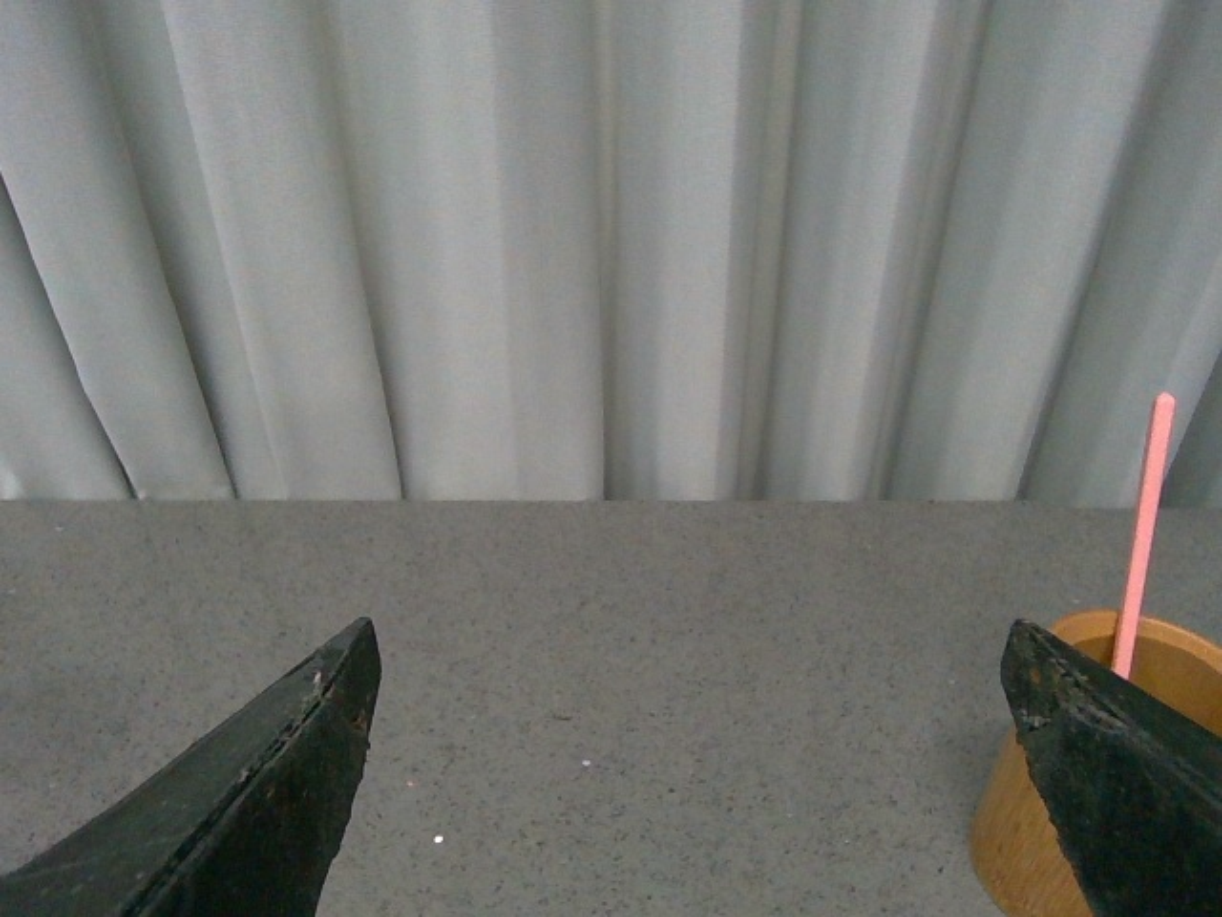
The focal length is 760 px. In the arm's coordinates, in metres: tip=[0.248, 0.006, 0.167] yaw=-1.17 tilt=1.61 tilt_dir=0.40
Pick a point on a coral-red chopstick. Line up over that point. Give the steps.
Coral-red chopstick: pixel (1144, 537)
Spot straight below the gripper: below the picture
Gap right in the picture ≈ 0.209 m
Gap up in the picture ≈ 0.185 m
Picture right, in the arm's axes = (cos(yaw), sin(yaw)) = (cos(-1.17), sin(-1.17)) = (0.390, -0.921)
Picture up, in the arm's axes = (-sin(yaw), cos(yaw)) = (0.921, 0.390)
Move = gap right · picture right + gap up · picture up = 0.209 · (0.390, -0.921) + 0.185 · (0.921, 0.390) = (0.252, -0.120) m
Goal = tip + move = (0.248, 0.006) + (0.252, -0.120) = (0.500, -0.114) m
Distance to move = √(0.252² + (-0.120)²) = 0.279 m
Lined up before the move (within 0.02 m)? 0.279 ≥ 0.02, so no
